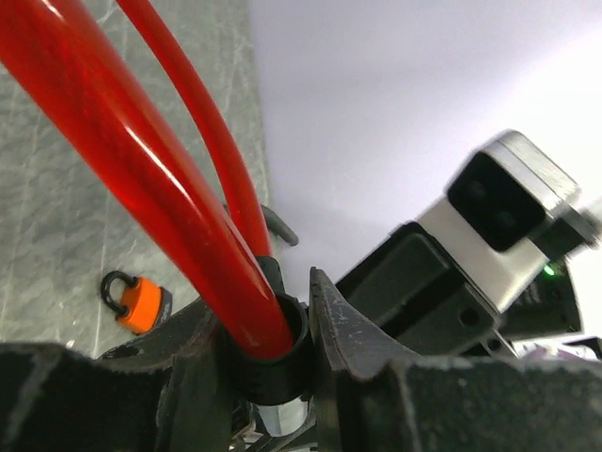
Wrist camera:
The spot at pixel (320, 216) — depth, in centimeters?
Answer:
approx. 80.8 cm
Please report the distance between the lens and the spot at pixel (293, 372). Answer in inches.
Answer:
approx. 4.0 in
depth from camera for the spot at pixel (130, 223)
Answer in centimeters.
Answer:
approx. 35.9 cm
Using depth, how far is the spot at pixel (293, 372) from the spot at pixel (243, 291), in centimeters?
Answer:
approx. 3.4 cm
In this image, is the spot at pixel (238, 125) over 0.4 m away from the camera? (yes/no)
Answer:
yes
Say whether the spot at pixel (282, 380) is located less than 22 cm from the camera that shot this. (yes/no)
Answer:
yes
